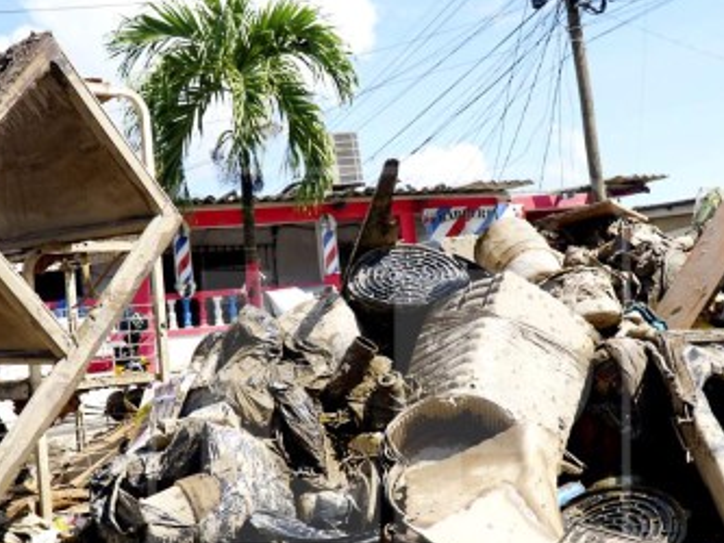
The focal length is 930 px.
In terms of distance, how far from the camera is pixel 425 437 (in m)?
4.11

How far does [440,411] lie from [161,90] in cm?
599

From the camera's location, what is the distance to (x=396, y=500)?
3.70 meters

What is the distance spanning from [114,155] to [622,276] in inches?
170

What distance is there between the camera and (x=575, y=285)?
18.2 ft

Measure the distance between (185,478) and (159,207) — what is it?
1.18 m

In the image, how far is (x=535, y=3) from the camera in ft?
38.4

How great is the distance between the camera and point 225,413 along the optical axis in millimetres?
4497

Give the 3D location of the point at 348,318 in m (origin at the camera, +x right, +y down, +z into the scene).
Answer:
(-0.08, 0.28, 5.51)

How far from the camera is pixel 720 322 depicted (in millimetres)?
6406

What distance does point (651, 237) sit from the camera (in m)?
7.34

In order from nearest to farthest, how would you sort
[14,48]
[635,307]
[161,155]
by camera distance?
[14,48]
[635,307]
[161,155]

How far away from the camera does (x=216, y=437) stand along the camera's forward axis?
13.5ft

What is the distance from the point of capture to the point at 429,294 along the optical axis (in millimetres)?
5471

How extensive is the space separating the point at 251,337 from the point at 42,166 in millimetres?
1830

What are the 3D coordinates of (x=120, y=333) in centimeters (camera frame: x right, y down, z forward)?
(-165, 43, 637)

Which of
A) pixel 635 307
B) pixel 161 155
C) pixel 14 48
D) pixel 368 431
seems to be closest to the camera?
pixel 14 48

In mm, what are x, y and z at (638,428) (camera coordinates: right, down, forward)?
(1359, 775, 4494)

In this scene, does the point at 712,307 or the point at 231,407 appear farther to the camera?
the point at 712,307

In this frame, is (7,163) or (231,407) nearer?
(7,163)

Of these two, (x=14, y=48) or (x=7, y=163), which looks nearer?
(x=14, y=48)

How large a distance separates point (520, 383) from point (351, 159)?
10.2 metres

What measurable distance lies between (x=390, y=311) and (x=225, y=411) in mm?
1360
